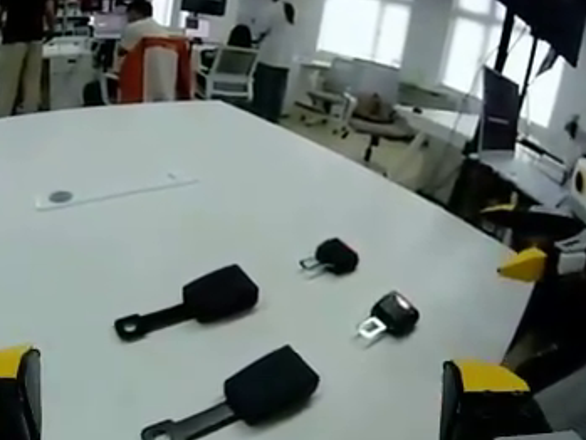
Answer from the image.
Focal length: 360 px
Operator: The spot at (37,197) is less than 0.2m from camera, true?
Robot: no
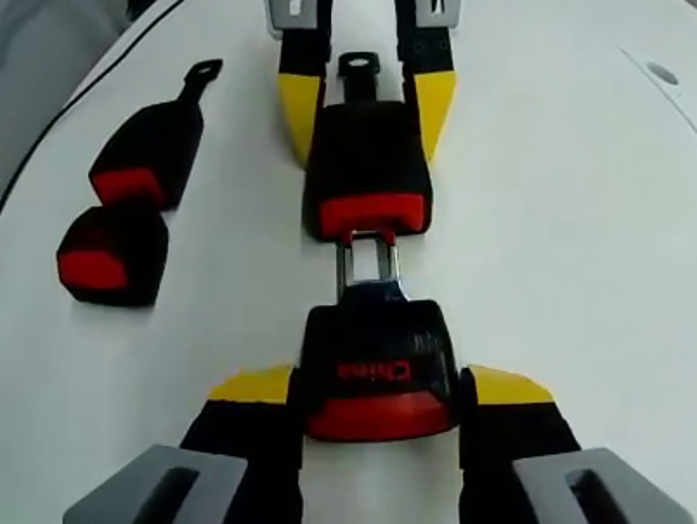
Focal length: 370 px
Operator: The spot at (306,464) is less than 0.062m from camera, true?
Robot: no
